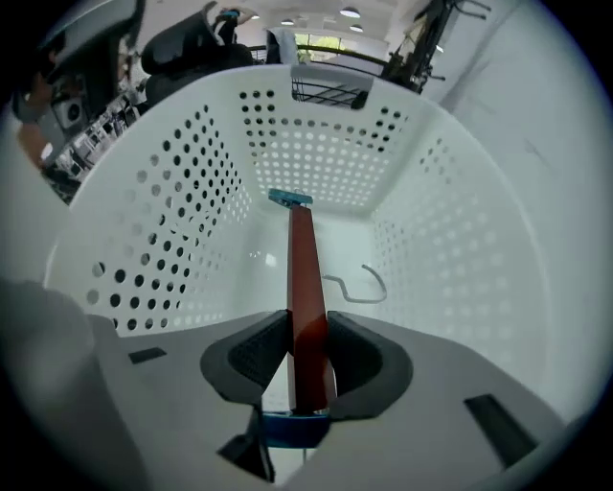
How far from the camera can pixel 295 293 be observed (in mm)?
113

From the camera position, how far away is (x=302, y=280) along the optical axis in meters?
0.119

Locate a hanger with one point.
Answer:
(304, 279)

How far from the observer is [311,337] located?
0.328 ft

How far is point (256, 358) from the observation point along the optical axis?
69 millimetres

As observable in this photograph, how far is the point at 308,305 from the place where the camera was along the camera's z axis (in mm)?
112

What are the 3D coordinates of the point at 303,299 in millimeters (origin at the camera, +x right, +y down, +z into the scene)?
(-4, 48, 113)

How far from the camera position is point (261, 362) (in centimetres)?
7.3

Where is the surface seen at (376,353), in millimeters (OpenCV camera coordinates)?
(33, 54, 56)

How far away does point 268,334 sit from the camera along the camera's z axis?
82 mm

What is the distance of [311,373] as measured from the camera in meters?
0.085
